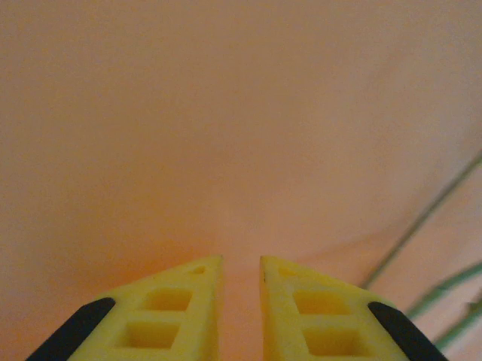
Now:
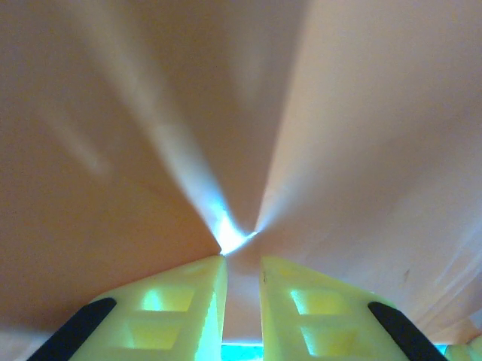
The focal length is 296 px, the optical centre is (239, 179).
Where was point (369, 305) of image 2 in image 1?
on the gripper
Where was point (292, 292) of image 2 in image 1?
moved
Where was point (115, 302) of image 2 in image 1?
on the gripper
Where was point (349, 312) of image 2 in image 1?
on the gripper
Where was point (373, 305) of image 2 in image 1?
on the gripper
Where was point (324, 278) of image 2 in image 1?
on the gripper
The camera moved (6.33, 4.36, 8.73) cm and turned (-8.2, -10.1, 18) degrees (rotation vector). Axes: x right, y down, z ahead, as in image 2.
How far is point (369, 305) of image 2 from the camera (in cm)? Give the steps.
Same point in image 1: it moves with the camera, so can't triangulate
Depth ≈ 6.3 cm
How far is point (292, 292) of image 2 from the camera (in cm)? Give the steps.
Same point in image 1: it moved, so can't triangulate
Depth ≈ 7.0 cm
